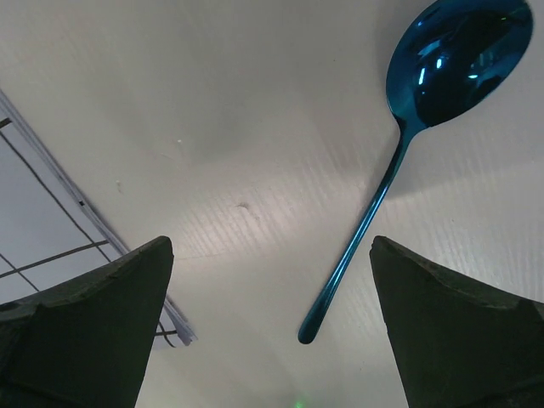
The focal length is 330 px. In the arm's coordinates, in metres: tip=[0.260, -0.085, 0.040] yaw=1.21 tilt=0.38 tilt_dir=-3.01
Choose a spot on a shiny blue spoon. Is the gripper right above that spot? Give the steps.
Shiny blue spoon: pixel (459, 54)
Spot straight below the gripper: (281, 206)
Error right in the image ≈ 0.060 m
Error up in the image ≈ 0.079 m
Image right, in the arm's axes = (cos(yaw), sin(yaw)) = (cos(1.21), sin(1.21)) = (0.353, 0.936)
Image up, in the arm's axes = (-sin(yaw), cos(yaw)) = (-0.936, 0.353)
Move = error right × image right + error up × image up = 0.060 × (0.353, 0.936) + 0.079 × (-0.936, 0.353) = (-0.053, 0.084) m
Target = tip + move = (0.260, -0.085) + (-0.053, 0.084) = (0.207, -0.001) m
Length of the move = √((-0.053)² + 0.084²) = 0.099 m
Lined up (within 0.02 m)? 0.099 ≥ 0.02, so no
